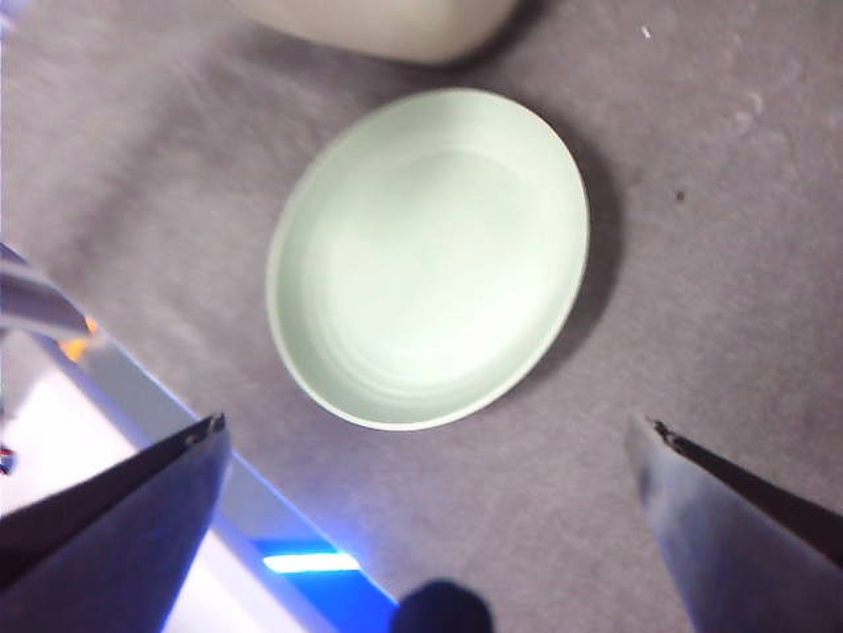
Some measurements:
end effector tip to the plate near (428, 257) distance (m) ... 0.224
